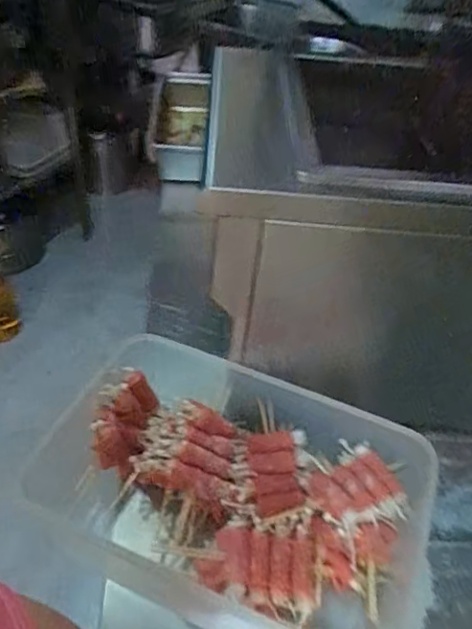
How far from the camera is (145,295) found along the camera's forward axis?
2070mm

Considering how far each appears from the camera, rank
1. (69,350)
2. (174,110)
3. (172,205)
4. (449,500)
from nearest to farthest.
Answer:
(449,500), (172,205), (174,110), (69,350)

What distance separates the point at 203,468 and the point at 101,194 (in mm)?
1674

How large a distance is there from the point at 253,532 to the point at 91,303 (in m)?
1.682

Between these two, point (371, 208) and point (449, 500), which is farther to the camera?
point (449, 500)

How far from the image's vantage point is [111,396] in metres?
0.522

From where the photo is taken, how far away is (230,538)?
453mm

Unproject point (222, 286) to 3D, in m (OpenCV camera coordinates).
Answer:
(-0.012, -0.024, 0.485)

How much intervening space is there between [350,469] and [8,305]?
56.31 inches

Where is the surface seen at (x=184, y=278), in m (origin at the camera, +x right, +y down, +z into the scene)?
(-0.195, -0.134, 2.042)

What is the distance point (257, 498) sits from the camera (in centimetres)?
47.8

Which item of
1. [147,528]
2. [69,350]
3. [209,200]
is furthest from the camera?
[69,350]

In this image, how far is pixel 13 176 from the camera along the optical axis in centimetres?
179.5

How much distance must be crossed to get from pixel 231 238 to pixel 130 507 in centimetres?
27.2

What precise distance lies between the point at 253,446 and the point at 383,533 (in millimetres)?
134

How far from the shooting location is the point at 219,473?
49.2 cm

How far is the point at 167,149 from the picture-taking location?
0.917 m

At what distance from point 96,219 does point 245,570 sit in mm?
1726

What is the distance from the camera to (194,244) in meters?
1.971

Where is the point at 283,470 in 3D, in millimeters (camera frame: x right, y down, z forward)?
(43, 142, 489)

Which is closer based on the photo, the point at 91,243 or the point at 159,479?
the point at 159,479

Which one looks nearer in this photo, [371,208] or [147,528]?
[371,208]

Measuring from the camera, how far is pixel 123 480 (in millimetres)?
520
